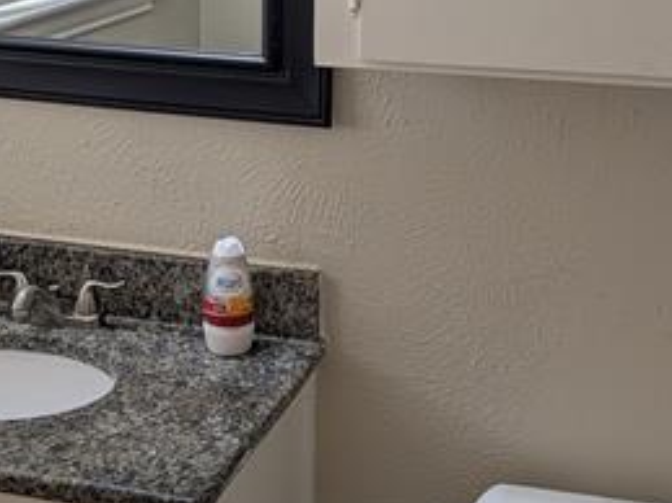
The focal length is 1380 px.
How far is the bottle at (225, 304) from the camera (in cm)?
190.7
